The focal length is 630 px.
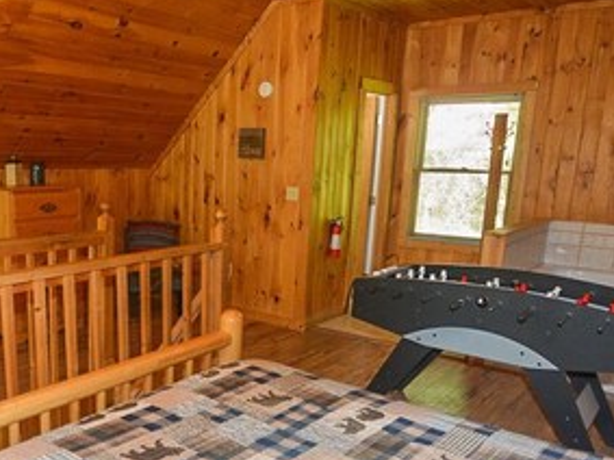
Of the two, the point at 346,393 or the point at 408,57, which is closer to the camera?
the point at 346,393

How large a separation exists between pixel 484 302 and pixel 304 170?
7.77 ft

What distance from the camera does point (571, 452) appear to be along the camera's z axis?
1.97 meters

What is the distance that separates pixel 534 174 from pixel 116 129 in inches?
137

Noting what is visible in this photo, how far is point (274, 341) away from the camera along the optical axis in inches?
192

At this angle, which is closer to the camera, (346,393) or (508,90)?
(346,393)

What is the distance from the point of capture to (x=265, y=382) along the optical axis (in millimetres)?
2285

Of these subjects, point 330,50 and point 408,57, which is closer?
point 330,50

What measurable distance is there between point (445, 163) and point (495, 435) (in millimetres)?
4310

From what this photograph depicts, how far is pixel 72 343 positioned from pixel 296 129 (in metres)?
2.95

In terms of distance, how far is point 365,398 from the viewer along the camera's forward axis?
2246mm

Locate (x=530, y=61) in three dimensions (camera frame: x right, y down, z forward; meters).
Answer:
(1.70, -1.31, 5.76)

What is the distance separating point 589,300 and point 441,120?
10.5 feet

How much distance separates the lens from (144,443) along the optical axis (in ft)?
5.60

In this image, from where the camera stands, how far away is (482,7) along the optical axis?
18.4 feet

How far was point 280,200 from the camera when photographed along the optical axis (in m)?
5.30

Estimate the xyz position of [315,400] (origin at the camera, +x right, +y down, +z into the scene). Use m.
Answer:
(0.02, 0.59, 2.18)

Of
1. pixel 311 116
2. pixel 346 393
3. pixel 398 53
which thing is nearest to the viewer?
pixel 346 393

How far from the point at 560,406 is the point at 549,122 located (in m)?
3.28

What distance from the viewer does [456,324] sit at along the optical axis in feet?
10.3

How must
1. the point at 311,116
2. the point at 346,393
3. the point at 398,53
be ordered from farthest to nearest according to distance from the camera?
the point at 398,53 > the point at 311,116 > the point at 346,393

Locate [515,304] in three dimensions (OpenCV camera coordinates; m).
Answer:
(0.88, 0.35, 3.02)

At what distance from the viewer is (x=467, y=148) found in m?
6.10
